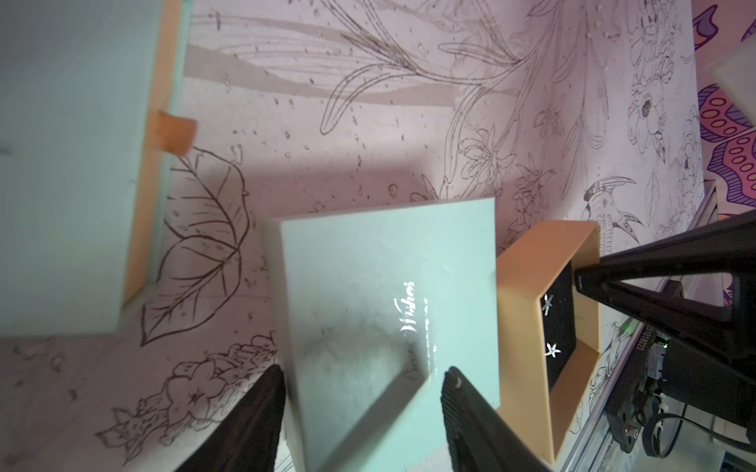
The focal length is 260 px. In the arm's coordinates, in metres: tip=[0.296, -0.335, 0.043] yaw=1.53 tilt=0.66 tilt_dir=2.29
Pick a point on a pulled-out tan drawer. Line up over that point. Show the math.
Pulled-out tan drawer: pixel (519, 327)
Going straight down, the gripper lands at: (365, 381)
Offset right in the image: about 0.076 m
Offset up in the image: about 0.008 m
Image right, in the arm's axes = (cos(yaw), sin(yaw)) = (cos(1.53), sin(1.53)) = (0.041, 0.999)
Image up, in the arm's axes = (-sin(yaw), cos(yaw)) = (-0.999, 0.041)
Move = offset right * image right + offset up * image up = 0.076 * (0.041, 0.999) + 0.008 * (-0.999, 0.041) = (-0.005, 0.076) m
New position = tip + move = (0.296, -0.335) + (-0.005, 0.076) = (0.291, -0.259) m
Distance to move = sqrt((-0.005)^2 + 0.076^2) = 0.076 m
Already lined up (within 0.02 m)? 0.076 >= 0.02, so no
